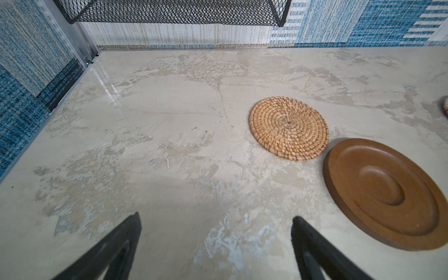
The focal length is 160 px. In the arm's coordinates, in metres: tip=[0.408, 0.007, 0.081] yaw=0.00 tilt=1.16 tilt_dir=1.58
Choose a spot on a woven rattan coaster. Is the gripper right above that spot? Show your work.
Woven rattan coaster: at (288, 126)
Spot straight below the gripper: (214, 242)
Gap right in the picture ≈ 0.104 m
Gap up in the picture ≈ 0.126 m
Picture right, in the arm's axes = (cos(yaw), sin(yaw)) = (cos(0.00), sin(0.00)) = (1.000, 0.000)
Picture up, in the arm's axes = (-sin(yaw), cos(yaw)) = (0.000, 1.000)
Move = gap right × picture right + gap up × picture up = 0.104 × (1.000, 0.000) + 0.126 × (0.000, 1.000) = (0.104, 0.126) m
Goal = tip + move = (0.408, 0.007) + (0.104, 0.126) = (0.512, 0.133) m
Distance to move = √(0.104² + 0.126²) = 0.163 m
Lined up (within 0.02 m)? 0.163 ≥ 0.02, so no
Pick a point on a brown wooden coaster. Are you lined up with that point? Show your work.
Brown wooden coaster: at (386, 194)
Spot straight below the gripper: (214, 242)
Gap right in the picture ≈ 0.180 m
Gap up in the picture ≈ 0.037 m
Picture right, in the arm's axes = (cos(yaw), sin(yaw)) = (cos(0.00), sin(0.00)) = (1.000, 0.000)
Picture up, in the arm's axes = (-sin(yaw), cos(yaw)) = (0.000, 1.000)
Move = gap right × picture right + gap up × picture up = 0.180 × (1.000, 0.000) + 0.037 × (0.000, 1.000) = (0.180, 0.037) m
Goal = tip + move = (0.408, 0.007) + (0.180, 0.037) = (0.588, 0.044) m
Distance to move = √(0.180² + 0.037²) = 0.184 m
Lined up (within 0.02 m)? 0.184 ≥ 0.02, so no
